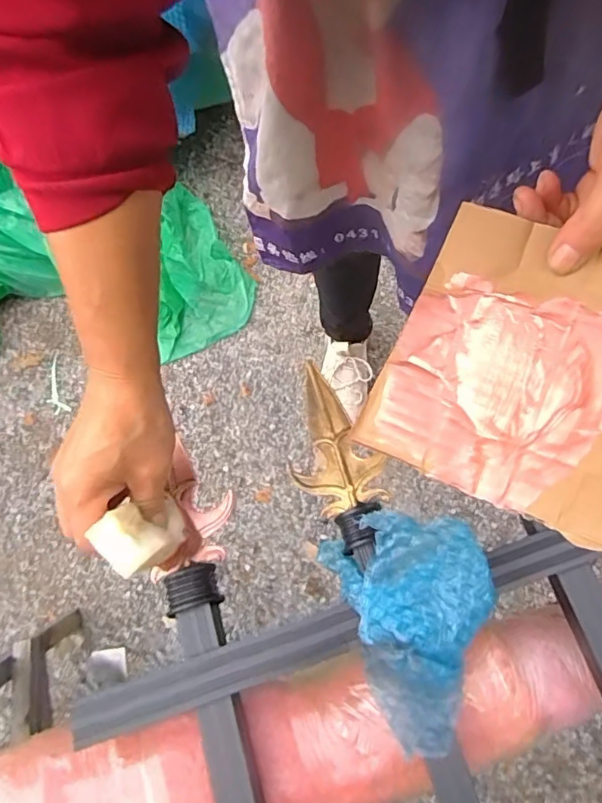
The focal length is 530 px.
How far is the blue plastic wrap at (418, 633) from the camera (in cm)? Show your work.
Edge pixels: (360, 520), (451, 745)
True size ≈ 17.3 cm
Size in pixels = sqrt((451 - 360)^2 + (745 - 520)^2) = 243 px
Distance = focal length * true size / size in pixels = 530 * 17.3 / 243 = 37.7 cm
